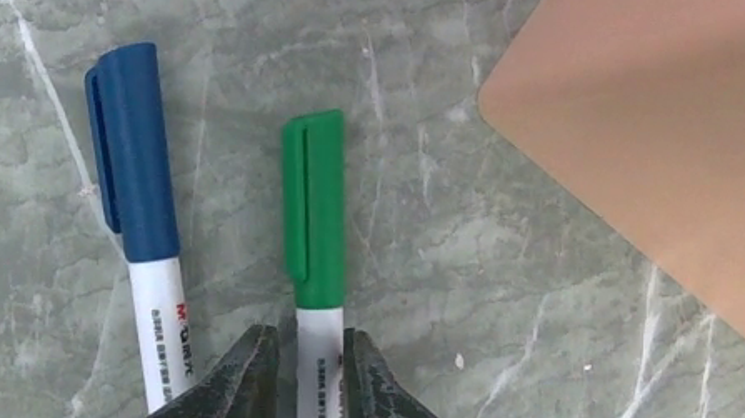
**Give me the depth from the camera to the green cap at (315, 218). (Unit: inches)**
5.8 in.

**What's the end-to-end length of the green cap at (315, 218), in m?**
0.040 m.

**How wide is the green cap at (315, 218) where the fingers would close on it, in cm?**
1.2 cm.

